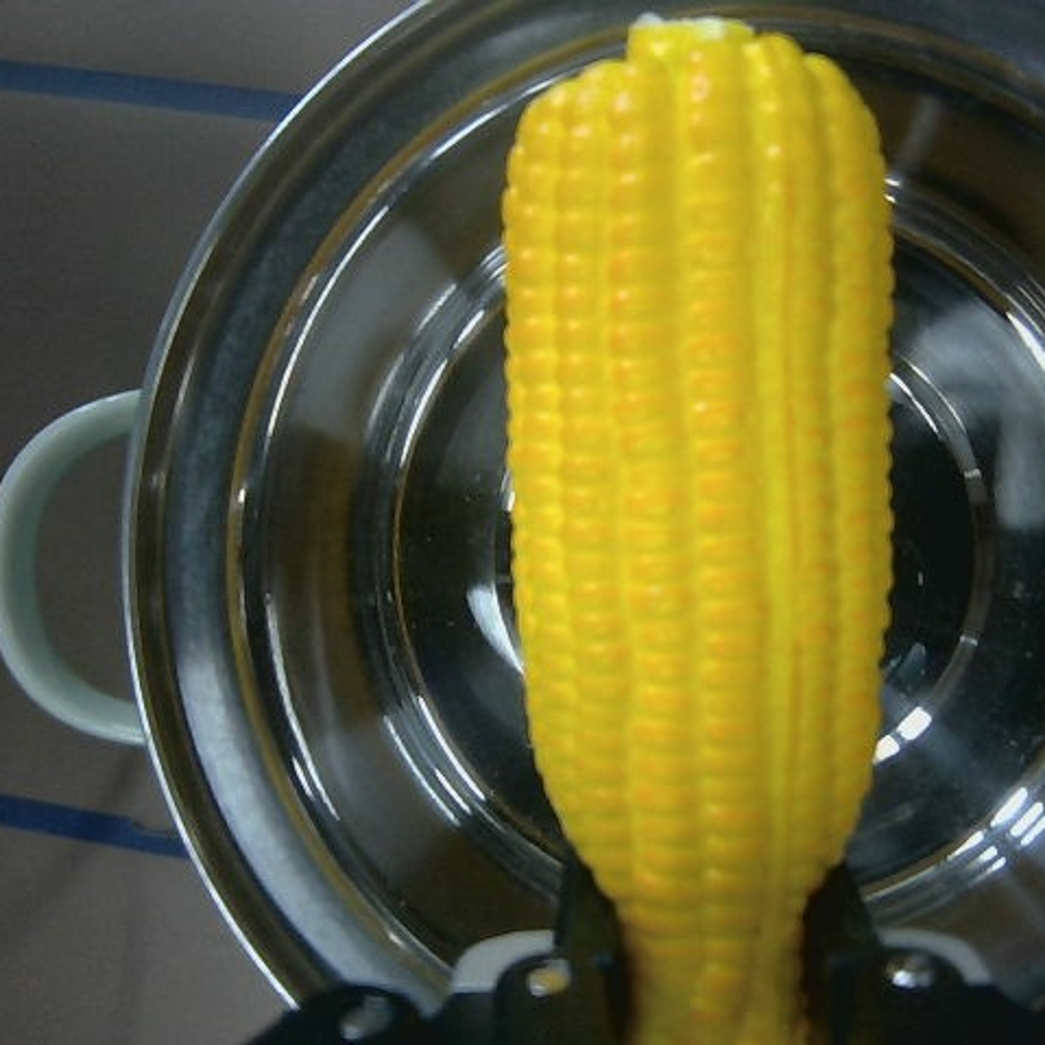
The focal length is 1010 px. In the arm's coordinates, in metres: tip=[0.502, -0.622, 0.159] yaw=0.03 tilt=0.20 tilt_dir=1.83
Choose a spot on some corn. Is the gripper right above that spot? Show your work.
Corn: pixel (699, 223)
Spot straight below the gripper: (699, 891)
Error right in the picture ≈ 0.002 m
Error up in the picture ≈ 0.088 m
Picture right, in the arm's axes = (cos(yaw), sin(yaw)) = (cos(0.03), sin(0.03)) = (1.000, 0.030)
Picture up, in the arm's axes = (-sin(yaw), cos(yaw)) = (-0.030, 1.000)
Move = error right · picture right + error up · picture up = 0.002 · (1.000, 0.030) + 0.088 · (-0.030, 1.000) = (-0.001, 0.088) m
Target = tip + move = (0.502, -0.622) + (-0.001, 0.088) = (0.501, -0.534) m
Length of the move = √((-0.001)² + 0.088²) = 0.088 m
Lined up (within 0.02 m)? 0.088 ≥ 0.02, so no
